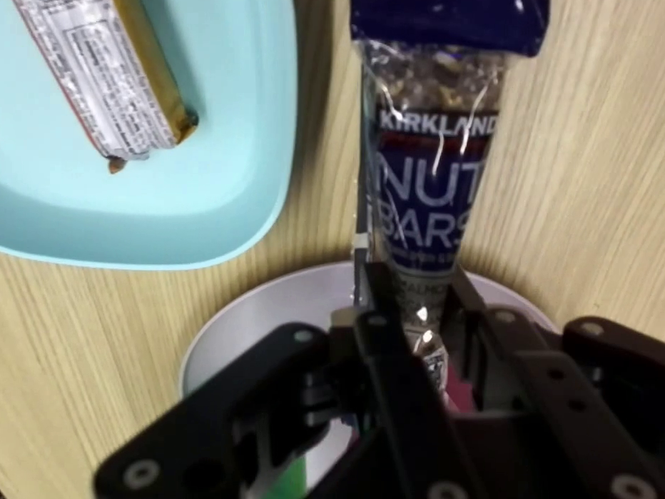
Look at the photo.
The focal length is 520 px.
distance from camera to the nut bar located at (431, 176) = 126 mm
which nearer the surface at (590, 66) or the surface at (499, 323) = the surface at (499, 323)
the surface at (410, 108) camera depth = 119 mm
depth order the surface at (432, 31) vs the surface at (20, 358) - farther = the surface at (20, 358)
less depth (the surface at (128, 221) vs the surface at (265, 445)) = the surface at (265, 445)
